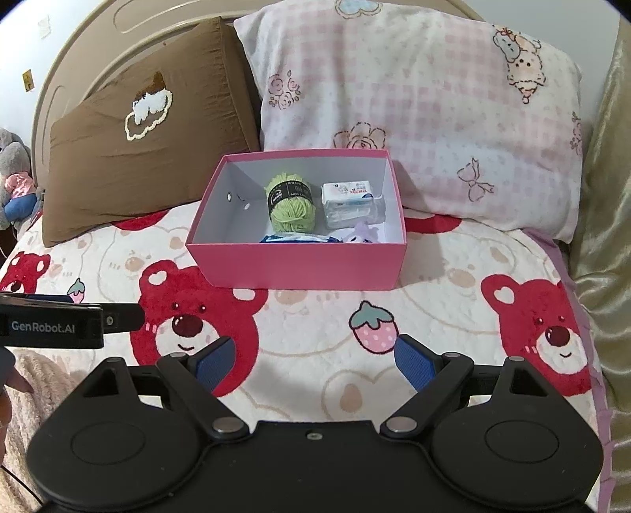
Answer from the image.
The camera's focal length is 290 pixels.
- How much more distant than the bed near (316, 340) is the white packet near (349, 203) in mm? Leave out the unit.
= 82
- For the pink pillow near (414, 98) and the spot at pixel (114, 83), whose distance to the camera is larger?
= spot at pixel (114, 83)
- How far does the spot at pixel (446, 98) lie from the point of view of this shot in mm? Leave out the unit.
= 383
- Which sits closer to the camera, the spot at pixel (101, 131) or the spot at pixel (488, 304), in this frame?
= spot at pixel (488, 304)
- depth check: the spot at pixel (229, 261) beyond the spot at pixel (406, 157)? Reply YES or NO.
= NO
